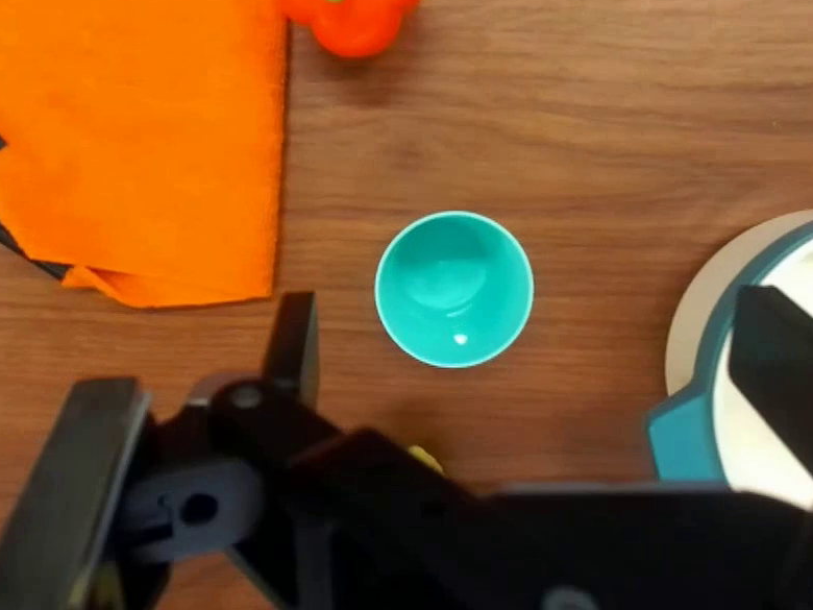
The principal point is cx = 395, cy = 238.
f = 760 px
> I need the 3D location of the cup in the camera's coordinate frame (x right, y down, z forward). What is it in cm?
[2.5, 2.2, 31.3]
